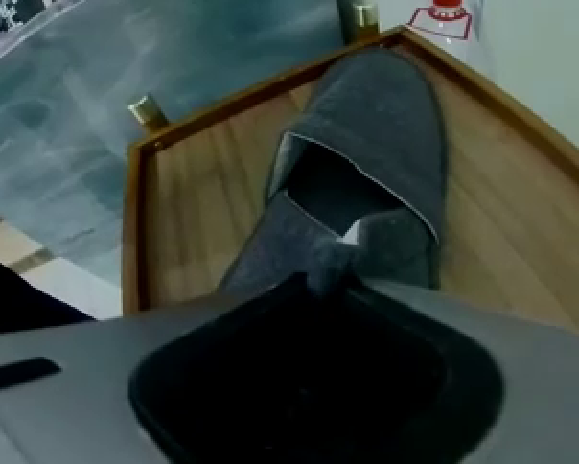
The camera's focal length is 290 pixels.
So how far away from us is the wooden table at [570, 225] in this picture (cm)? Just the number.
13.2

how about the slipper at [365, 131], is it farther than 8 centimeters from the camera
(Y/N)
Y

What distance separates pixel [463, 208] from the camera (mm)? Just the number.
159

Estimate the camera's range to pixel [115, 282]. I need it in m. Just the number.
0.522

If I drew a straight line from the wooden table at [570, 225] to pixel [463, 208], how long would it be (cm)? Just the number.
6.9

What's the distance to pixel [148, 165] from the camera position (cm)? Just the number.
24.9

